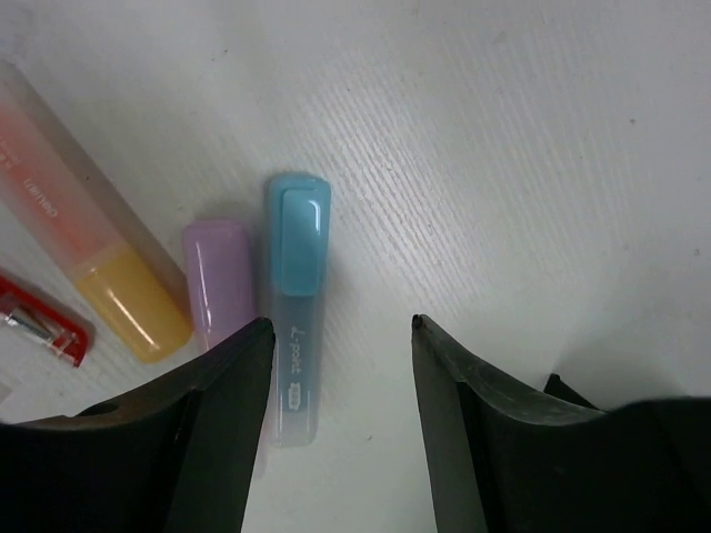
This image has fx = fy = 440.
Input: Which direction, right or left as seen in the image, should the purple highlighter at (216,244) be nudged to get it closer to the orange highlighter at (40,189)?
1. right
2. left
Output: 2. left
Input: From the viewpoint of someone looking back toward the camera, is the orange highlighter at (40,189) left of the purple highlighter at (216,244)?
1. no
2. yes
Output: 1. no
